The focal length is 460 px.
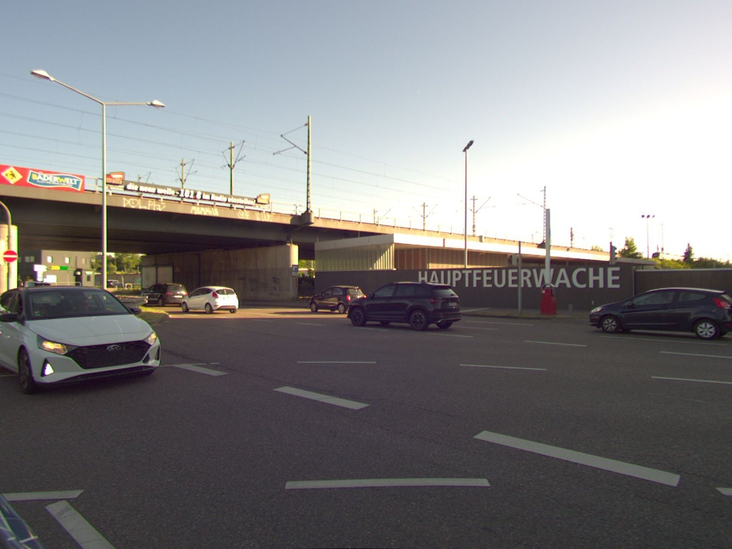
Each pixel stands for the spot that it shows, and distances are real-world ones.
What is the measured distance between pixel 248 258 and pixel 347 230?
972 cm

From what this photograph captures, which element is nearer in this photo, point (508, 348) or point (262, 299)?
point (508, 348)

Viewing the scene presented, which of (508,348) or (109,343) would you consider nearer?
(109,343)

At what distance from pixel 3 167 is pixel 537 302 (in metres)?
30.7

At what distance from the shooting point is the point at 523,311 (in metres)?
22.6

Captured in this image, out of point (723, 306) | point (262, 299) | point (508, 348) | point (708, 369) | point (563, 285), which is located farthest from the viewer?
point (262, 299)

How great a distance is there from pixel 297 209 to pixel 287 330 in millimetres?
24601

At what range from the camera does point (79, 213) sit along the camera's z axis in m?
29.2

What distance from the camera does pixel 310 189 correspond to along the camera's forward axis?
38426 mm

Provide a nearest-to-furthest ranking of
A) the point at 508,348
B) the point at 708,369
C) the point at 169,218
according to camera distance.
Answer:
the point at 708,369
the point at 508,348
the point at 169,218

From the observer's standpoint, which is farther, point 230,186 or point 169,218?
point 230,186

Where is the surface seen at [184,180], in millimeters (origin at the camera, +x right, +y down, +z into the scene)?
(-20525, -10241, 50928)

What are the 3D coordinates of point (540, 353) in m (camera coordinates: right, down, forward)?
(3.71, 1.64, 9.87)

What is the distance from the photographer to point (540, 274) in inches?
1017

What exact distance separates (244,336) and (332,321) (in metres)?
7.29

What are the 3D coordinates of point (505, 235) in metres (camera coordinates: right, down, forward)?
(18.43, -5.01, 60.94)

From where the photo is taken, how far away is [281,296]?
3943 cm

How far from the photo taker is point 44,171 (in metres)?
26.2

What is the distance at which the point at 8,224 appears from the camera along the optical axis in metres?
26.4

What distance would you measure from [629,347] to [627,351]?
92cm

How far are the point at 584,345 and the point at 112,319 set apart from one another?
1048cm

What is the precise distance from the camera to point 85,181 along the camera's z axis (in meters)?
27.6

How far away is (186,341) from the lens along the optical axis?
11.9 m
